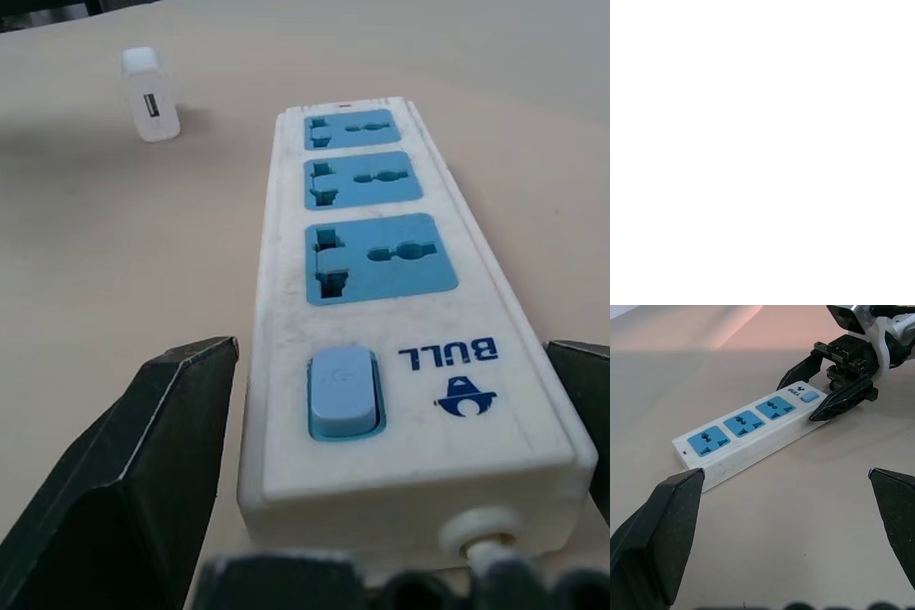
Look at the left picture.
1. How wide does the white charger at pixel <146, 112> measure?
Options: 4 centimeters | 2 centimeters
2 centimeters
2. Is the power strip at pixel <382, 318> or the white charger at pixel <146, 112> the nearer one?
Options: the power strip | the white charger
the power strip
